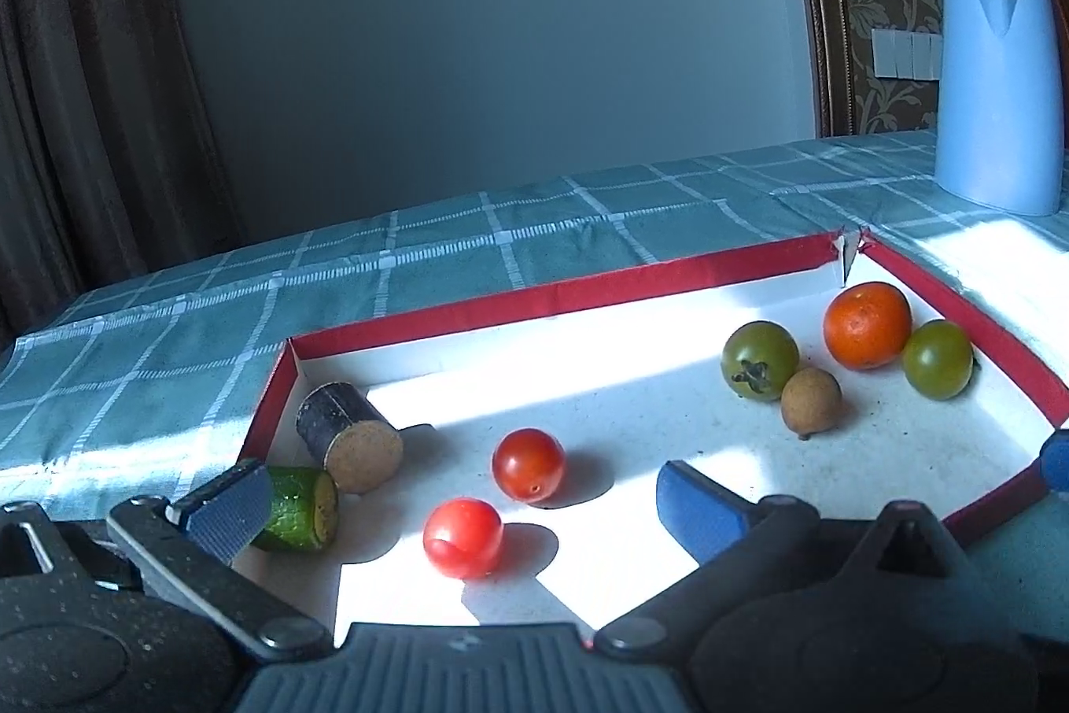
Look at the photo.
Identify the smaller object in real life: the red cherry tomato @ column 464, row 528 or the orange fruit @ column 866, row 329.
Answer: the red cherry tomato
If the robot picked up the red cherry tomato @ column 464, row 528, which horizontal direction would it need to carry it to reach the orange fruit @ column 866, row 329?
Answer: right
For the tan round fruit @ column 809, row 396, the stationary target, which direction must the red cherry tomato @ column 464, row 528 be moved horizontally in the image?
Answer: right
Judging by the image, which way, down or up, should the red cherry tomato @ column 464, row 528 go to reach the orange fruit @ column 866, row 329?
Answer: up
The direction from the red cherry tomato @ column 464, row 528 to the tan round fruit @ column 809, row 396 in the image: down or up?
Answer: up
